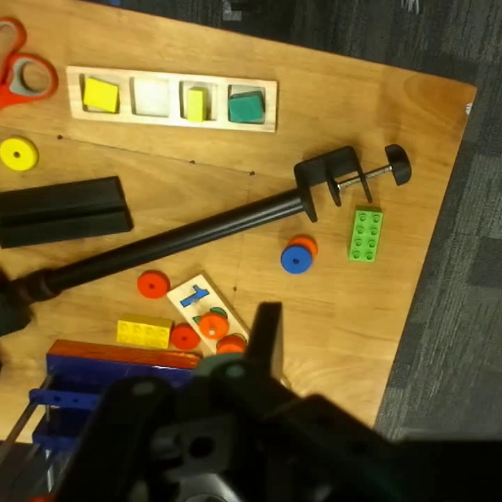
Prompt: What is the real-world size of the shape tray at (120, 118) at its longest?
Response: 221 mm

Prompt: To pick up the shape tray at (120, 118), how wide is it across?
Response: 55 mm

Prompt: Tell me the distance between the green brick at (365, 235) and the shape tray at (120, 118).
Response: 301 mm

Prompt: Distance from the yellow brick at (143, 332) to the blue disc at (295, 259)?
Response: 218 mm

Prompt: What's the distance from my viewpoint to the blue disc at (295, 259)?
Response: 617 mm

